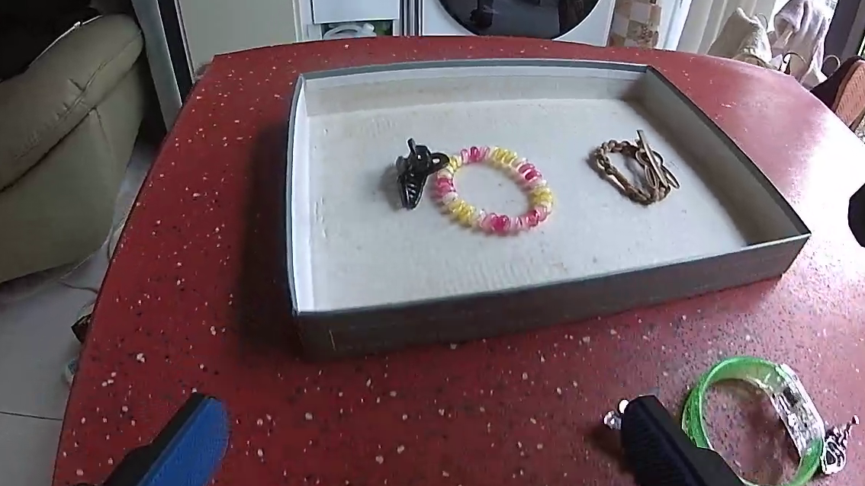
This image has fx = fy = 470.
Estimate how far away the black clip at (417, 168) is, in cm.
26.9
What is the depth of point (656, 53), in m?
0.456
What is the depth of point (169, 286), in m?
0.227
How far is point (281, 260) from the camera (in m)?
0.240
